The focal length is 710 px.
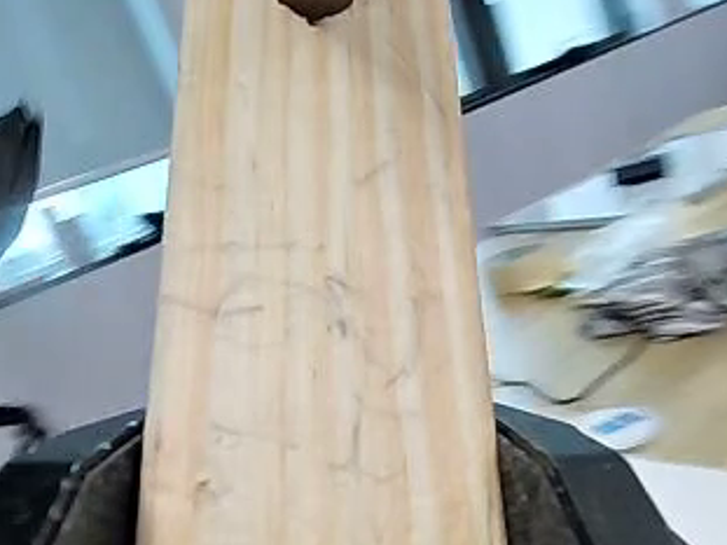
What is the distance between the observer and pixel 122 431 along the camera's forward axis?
78 millimetres

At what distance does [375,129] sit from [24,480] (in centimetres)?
5.9

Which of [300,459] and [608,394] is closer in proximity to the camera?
[300,459]

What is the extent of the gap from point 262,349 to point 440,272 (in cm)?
2.3

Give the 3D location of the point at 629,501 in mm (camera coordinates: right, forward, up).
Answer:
(24, 64, -21)

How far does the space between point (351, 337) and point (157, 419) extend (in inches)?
0.93

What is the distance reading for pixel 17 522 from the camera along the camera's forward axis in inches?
2.27

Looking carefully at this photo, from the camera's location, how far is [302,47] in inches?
3.92

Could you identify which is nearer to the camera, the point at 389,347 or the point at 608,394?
the point at 389,347

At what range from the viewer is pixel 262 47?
99mm

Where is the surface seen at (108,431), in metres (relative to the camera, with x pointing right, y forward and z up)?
(-0.029, 0.078, -0.018)

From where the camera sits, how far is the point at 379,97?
9.7cm

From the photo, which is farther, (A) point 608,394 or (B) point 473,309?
(A) point 608,394

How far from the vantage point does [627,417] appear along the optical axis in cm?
57.9

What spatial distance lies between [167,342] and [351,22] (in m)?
0.050

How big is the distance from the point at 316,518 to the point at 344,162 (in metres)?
0.045

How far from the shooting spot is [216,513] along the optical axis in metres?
0.070

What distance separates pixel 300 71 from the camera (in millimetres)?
98

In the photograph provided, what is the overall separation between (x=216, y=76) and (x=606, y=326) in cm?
73.0

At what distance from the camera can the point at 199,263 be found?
0.279ft

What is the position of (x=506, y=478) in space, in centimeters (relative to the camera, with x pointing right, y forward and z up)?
(1.6, 7.6, -2.2)
